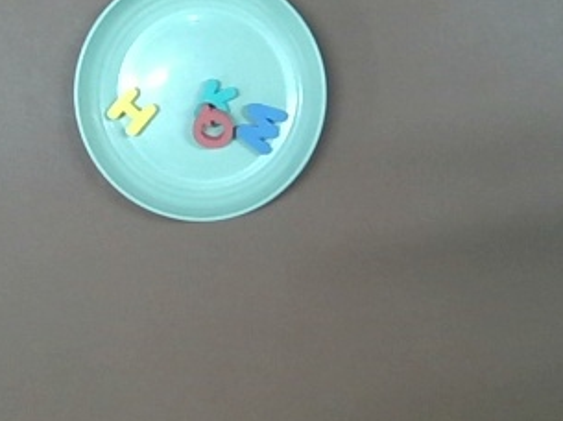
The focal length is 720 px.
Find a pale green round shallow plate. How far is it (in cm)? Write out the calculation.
Pixel: (196, 34)
Edge pixels: (74, 94), (325, 94)
Span in pixels = 325 - 74 = 251 px
Real span ≈ 19.9 cm
Distance = focal length × real span / span in pixels = 720 × 19.9 / 251 = 57.1 cm
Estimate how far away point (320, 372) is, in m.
0.619
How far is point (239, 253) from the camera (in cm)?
60.7
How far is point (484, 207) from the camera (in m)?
0.596
